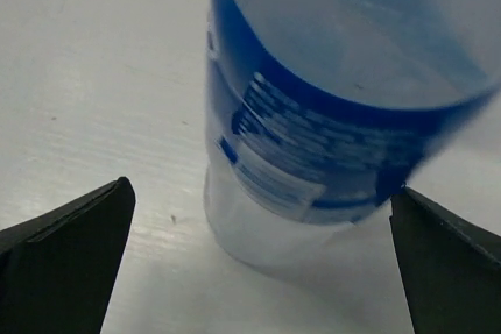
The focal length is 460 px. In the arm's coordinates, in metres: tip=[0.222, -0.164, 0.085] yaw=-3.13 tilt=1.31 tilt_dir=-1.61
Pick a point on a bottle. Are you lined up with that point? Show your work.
Bottle: pixel (371, 13)
Where the gripper would land, going straight down: (259, 195)
Error right in the picture ≈ 0.001 m
Error up in the picture ≈ -0.002 m
Picture right, in the arm's axes = (cos(yaw), sin(yaw)) = (cos(-3.13), sin(-3.13)) = (-1.000, -0.012)
Picture up, in the arm's axes = (-sin(yaw), cos(yaw)) = (0.012, -1.000)
Move = error right · picture right + error up · picture up = 0.001 · (-1.000, -0.012) + (-0.002) · (0.012, -1.000) = (-0.001, 0.002) m
New position = tip + move = (0.222, -0.164) + (-0.001, 0.002) = (0.221, -0.162) m
Length of the move = √((-0.001)² + 0.002²) = 0.002 m
Lined up (within 0.02 m)? 0.002 < 0.02, so yes
